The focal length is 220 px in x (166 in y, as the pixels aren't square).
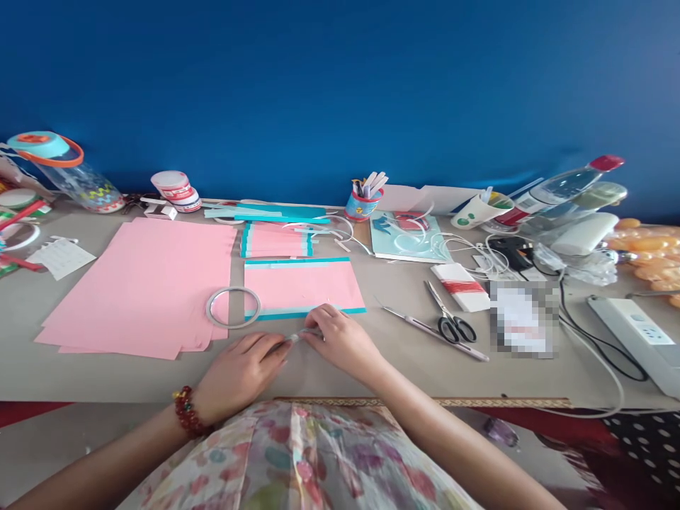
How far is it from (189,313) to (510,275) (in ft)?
2.09

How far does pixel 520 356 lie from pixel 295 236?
53.8 cm

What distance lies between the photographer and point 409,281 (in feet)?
1.57

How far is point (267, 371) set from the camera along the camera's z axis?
0.895ft

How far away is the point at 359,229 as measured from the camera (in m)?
0.52

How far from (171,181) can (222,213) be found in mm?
119

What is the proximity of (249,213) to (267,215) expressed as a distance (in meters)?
0.04

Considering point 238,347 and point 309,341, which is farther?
point 309,341

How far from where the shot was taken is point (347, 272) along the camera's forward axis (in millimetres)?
452

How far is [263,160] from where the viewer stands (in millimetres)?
437

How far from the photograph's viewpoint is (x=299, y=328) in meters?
0.36

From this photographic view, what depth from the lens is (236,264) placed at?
395 millimetres

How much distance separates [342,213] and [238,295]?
34.1 cm

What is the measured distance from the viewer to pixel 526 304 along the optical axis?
509mm

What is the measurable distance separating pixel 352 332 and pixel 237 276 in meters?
0.23

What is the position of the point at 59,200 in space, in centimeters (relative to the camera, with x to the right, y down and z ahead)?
(-61.3, -16.0, 36.7)

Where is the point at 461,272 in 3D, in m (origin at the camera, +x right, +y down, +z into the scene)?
(0.234, 0.045, 0.504)

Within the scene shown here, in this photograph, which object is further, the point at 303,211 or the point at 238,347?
the point at 303,211

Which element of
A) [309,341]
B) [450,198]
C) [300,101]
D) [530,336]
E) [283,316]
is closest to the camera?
[309,341]

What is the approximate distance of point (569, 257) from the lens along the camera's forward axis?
0.60 metres

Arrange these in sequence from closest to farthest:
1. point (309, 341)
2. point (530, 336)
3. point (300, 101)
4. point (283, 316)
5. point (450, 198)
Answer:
1. point (309, 341)
2. point (283, 316)
3. point (300, 101)
4. point (530, 336)
5. point (450, 198)

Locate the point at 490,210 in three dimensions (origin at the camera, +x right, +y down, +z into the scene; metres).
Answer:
(0.304, -0.123, 0.541)

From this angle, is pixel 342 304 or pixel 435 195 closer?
pixel 342 304
